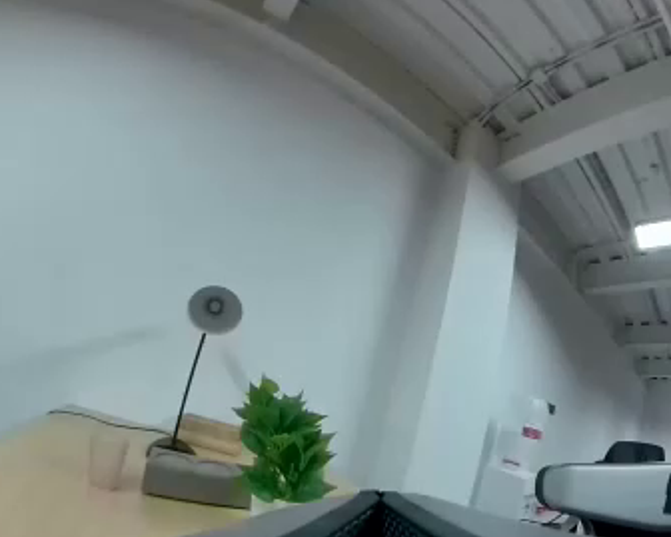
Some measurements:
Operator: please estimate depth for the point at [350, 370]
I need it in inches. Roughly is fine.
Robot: It's about 51 in away.
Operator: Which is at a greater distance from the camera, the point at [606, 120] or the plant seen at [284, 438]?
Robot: The point at [606, 120] is the more distant one.
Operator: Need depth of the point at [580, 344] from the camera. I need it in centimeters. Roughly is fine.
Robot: Approximately 252 cm.
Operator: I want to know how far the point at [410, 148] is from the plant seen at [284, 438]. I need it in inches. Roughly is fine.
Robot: Close to 69 in.
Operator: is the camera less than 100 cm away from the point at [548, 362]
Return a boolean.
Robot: False
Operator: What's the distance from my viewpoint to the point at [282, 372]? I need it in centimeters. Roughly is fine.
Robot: Roughly 116 cm.
